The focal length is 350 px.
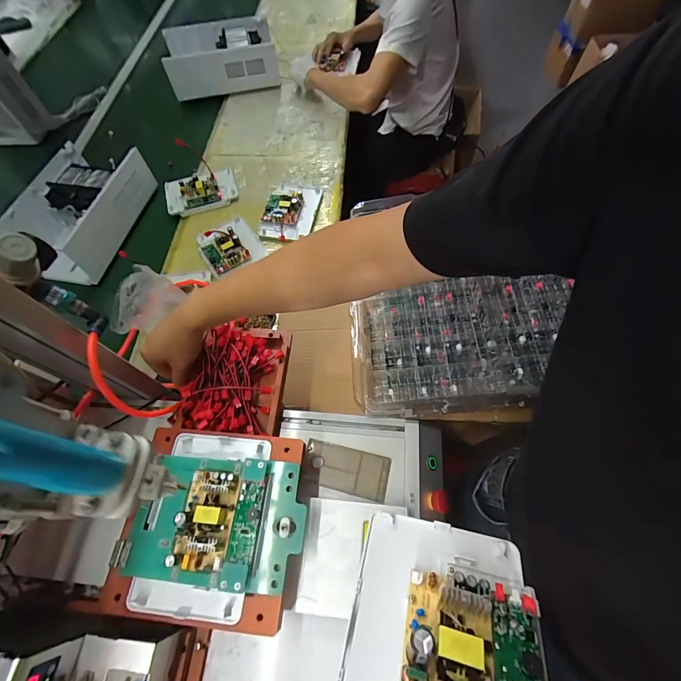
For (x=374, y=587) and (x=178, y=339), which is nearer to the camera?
(x=374, y=587)

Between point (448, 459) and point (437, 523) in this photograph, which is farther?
point (448, 459)

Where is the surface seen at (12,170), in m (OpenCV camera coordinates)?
(-1.188, -0.613, 1.259)

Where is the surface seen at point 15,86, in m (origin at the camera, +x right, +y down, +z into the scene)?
(-0.950, -0.741, 1.015)

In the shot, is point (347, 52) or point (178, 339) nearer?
point (178, 339)

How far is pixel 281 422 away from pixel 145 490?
0.712 ft

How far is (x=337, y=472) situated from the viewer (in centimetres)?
48.3

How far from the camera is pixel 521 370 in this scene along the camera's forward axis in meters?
0.484

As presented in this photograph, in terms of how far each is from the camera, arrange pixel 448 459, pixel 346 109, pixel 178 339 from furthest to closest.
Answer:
pixel 346 109
pixel 448 459
pixel 178 339

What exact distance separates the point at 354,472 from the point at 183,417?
10.17 inches

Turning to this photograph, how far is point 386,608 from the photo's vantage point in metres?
0.265

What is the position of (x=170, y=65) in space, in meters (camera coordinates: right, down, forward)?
(-0.508, -0.822, 1.040)

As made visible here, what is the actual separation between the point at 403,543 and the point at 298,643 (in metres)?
0.220

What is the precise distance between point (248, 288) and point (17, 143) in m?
1.320

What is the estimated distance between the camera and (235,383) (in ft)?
1.687

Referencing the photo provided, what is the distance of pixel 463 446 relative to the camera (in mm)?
734

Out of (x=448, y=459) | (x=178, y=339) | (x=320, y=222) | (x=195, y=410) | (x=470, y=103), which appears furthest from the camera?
(x=470, y=103)

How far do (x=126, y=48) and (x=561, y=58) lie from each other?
2.420m

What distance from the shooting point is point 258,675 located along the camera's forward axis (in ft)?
1.283

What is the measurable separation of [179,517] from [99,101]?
57.60 inches

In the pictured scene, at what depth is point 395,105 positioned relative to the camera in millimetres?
1144

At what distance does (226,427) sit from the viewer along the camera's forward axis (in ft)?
1.604

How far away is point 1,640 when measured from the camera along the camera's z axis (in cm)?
31.4
